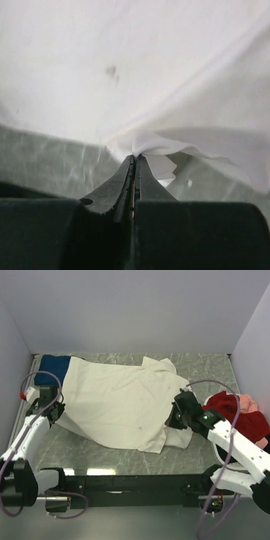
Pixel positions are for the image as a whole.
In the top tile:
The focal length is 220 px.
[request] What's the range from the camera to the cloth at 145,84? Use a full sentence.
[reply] The camera depth at the cloth at 145,84 is 27.5 centimeters.
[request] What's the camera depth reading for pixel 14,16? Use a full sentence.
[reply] Looking through the camera, pixel 14,16 is about 33.8 centimeters away.
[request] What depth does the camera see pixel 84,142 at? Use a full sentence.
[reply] Seen from the camera, pixel 84,142 lies at a depth of 34.5 centimeters.
